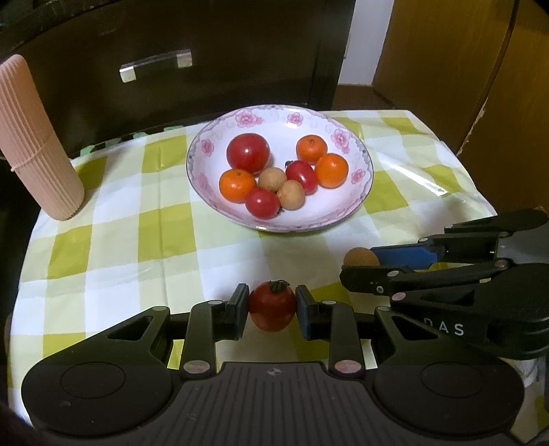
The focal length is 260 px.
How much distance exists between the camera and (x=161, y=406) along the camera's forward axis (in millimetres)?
44

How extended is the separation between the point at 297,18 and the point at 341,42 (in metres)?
0.08

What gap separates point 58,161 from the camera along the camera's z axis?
0.18 meters

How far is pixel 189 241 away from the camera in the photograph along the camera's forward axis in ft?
0.72

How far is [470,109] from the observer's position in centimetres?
48.5

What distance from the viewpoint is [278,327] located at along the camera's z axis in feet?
0.47

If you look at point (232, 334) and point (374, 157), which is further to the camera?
point (374, 157)

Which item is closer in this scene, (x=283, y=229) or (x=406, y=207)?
(x=283, y=229)

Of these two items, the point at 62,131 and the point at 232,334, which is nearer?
the point at 232,334

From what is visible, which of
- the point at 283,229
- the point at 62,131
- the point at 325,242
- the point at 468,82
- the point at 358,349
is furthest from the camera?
the point at 468,82

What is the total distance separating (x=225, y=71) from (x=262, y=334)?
322 mm

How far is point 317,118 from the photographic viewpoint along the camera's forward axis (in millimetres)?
285

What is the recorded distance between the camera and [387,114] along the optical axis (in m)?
0.35

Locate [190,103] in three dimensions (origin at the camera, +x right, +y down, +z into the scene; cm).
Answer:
(-11.7, -18.2, 31.8)

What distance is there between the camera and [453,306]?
0.264 feet

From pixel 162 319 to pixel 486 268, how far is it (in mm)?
146

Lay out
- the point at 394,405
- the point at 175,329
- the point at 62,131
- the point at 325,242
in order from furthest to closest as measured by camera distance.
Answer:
the point at 62,131 > the point at 325,242 > the point at 175,329 > the point at 394,405

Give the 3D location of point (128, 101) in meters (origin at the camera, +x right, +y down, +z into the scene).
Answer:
(-0.195, -0.176, 0.275)

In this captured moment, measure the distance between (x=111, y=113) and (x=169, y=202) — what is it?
183 mm

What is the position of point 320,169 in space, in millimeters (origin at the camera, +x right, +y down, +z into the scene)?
(45, -59, 236)

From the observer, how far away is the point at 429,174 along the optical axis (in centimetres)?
27.9

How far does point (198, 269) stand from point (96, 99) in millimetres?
272

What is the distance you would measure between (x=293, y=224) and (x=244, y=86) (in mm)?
236
